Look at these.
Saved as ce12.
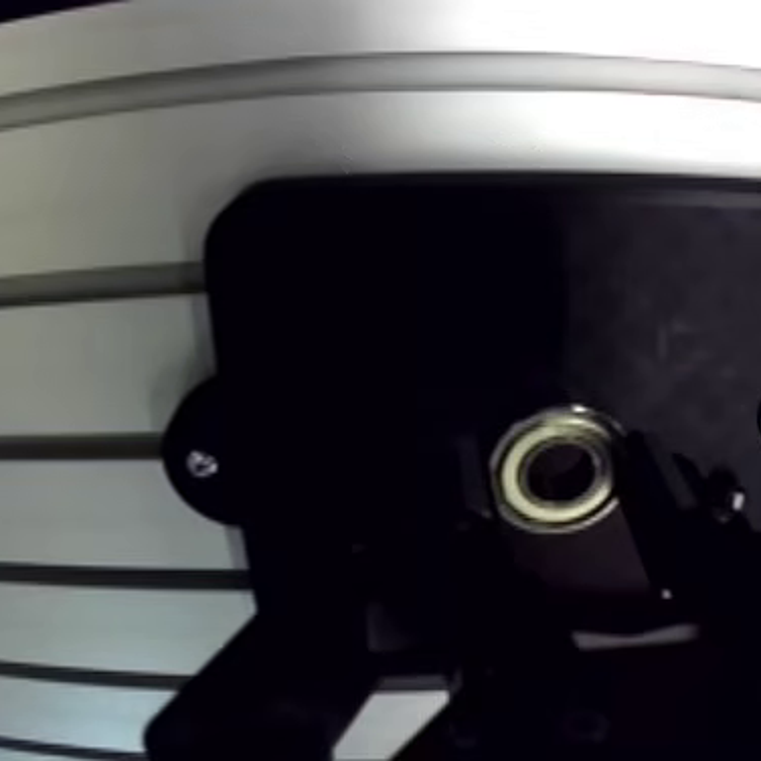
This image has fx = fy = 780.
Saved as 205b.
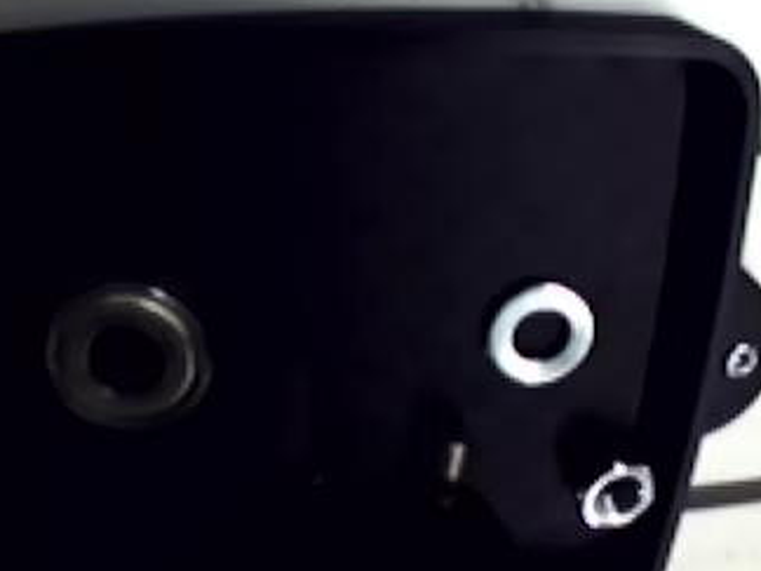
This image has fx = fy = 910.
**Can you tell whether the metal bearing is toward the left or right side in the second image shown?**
left

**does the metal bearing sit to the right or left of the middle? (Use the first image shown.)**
right

